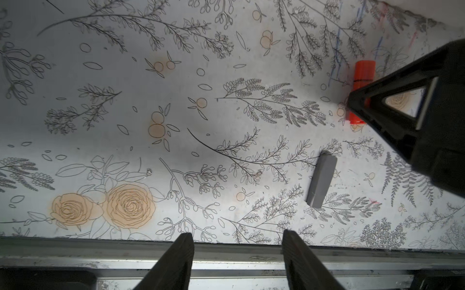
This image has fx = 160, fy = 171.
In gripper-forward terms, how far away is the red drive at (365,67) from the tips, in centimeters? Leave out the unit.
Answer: 11.1
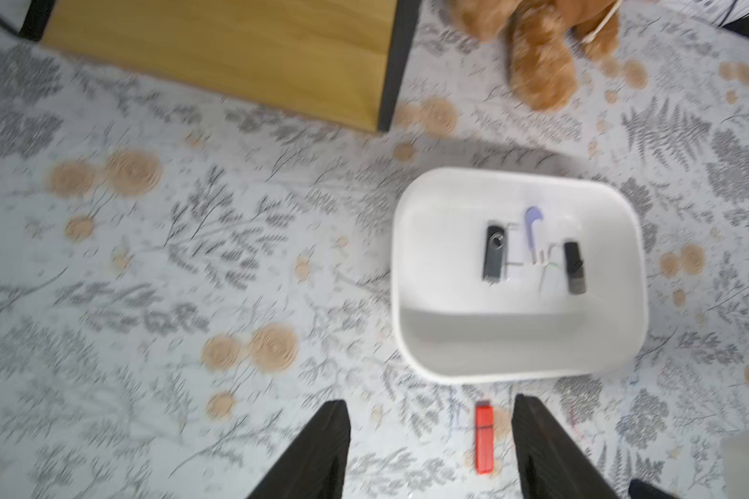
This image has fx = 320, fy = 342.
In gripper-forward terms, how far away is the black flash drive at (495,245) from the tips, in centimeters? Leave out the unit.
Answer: 23.4
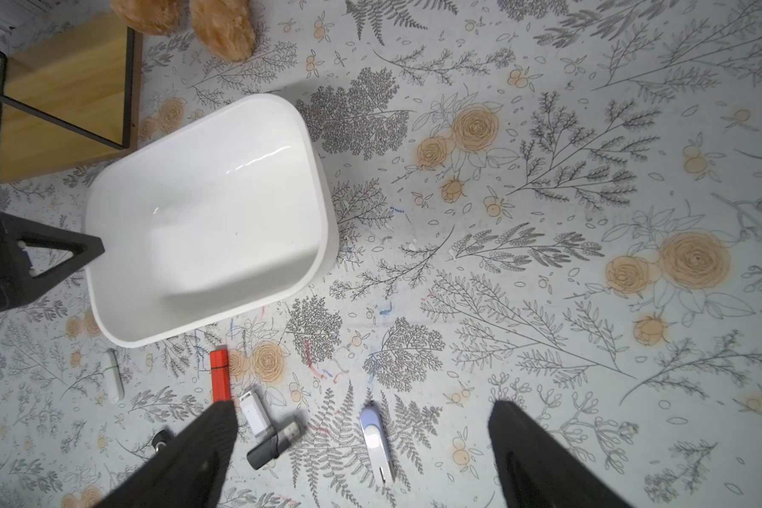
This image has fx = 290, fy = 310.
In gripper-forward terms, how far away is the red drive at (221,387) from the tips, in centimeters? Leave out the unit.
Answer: 14.5
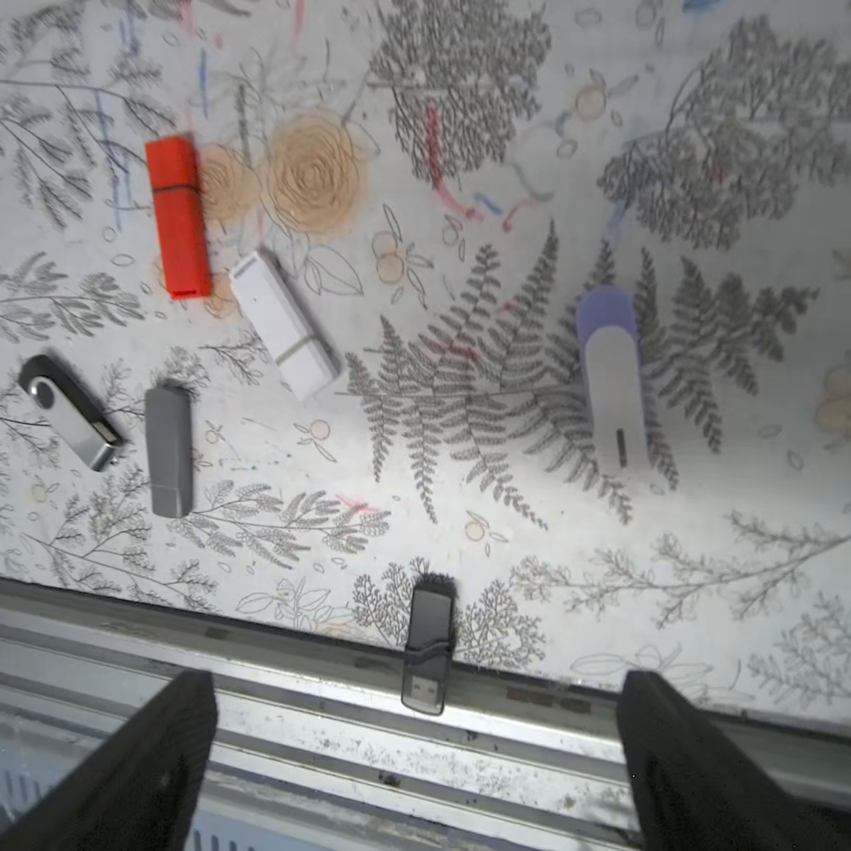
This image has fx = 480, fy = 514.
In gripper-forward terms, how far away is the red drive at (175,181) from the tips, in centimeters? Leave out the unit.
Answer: 14.0
